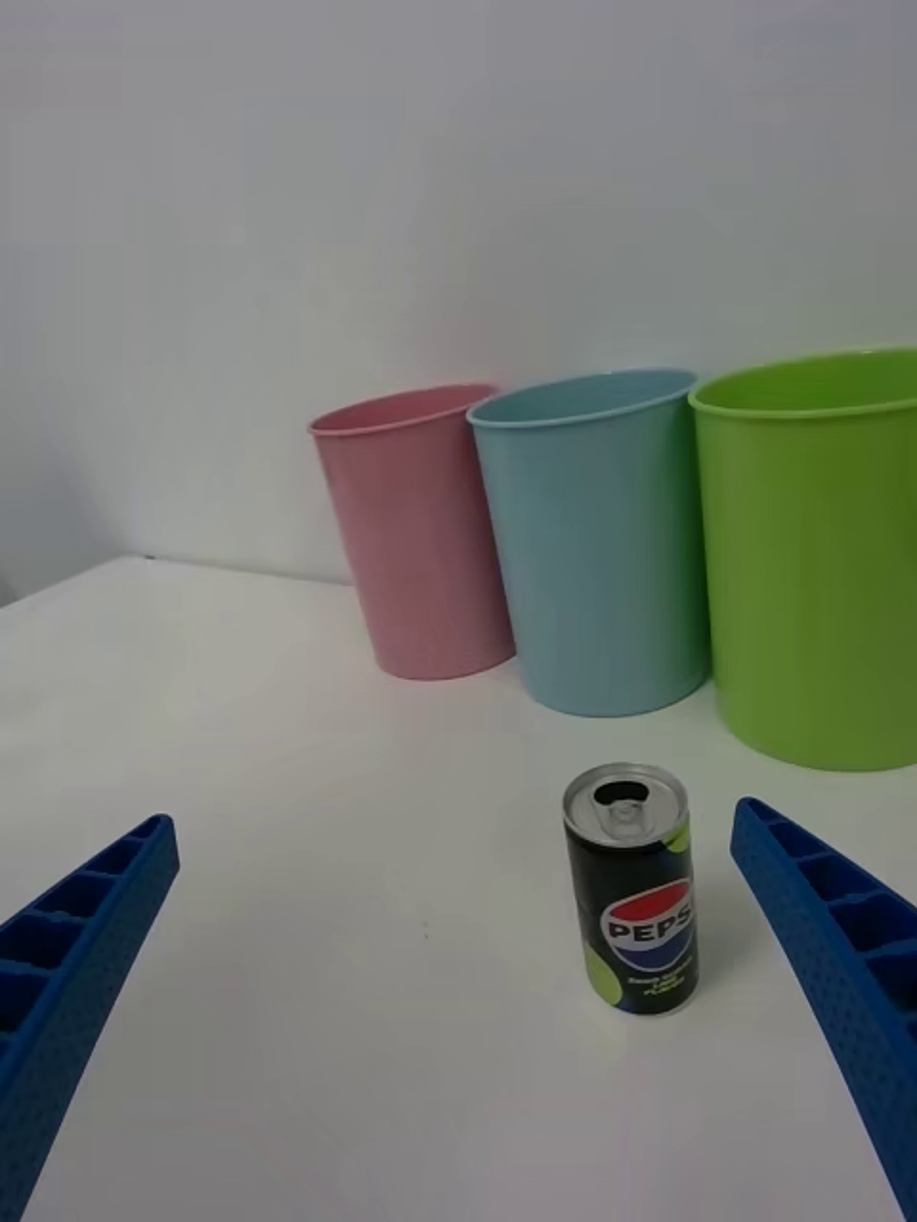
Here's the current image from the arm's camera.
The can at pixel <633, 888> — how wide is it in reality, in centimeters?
~5.0 cm
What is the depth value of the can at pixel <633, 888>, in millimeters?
~301 mm
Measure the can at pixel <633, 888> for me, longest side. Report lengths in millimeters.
~112 mm
